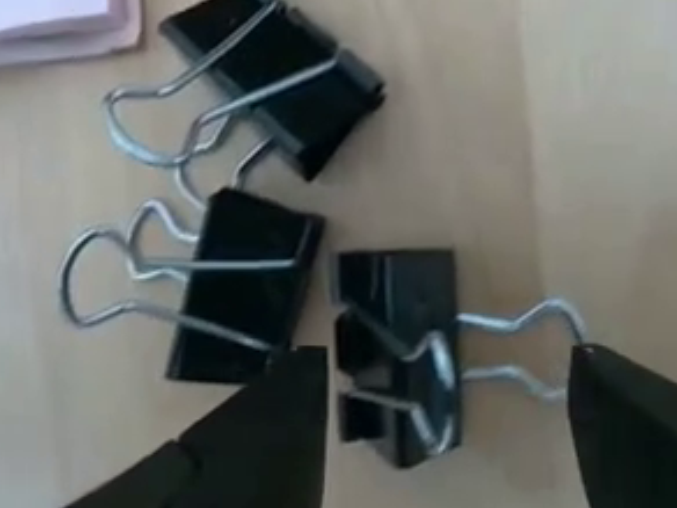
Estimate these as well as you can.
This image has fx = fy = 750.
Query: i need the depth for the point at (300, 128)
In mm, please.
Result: The camera is 118 mm from the point at (300, 128).
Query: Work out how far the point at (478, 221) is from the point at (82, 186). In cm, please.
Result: approx 7.8 cm
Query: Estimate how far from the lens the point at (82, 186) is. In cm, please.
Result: Approximately 14.6 cm.
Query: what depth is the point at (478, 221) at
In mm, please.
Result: Roughly 117 mm.
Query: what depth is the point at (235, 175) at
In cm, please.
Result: The depth is 13.2 cm.
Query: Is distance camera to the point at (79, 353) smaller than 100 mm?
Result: nope
